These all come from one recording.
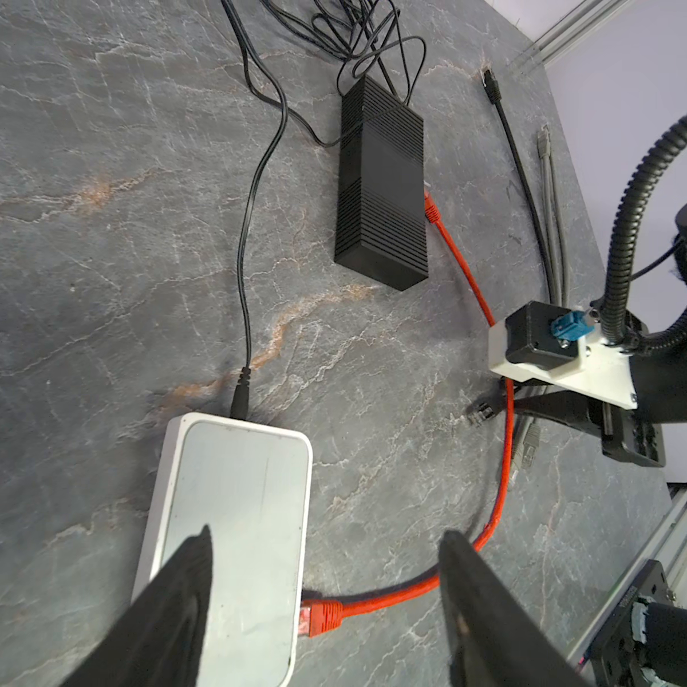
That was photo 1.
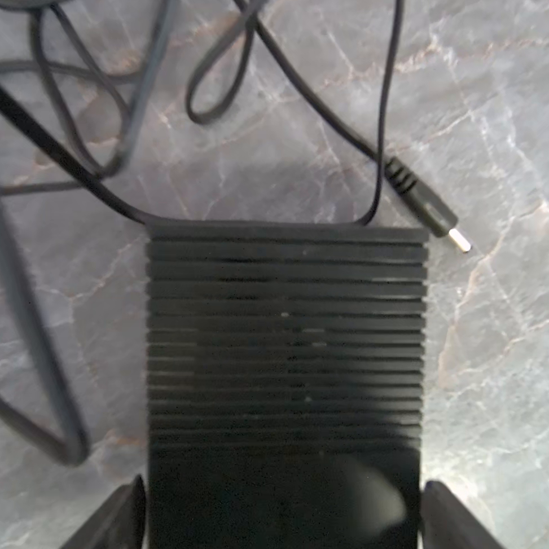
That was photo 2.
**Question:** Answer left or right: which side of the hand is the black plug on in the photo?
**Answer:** right

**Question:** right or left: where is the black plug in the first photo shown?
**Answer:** left

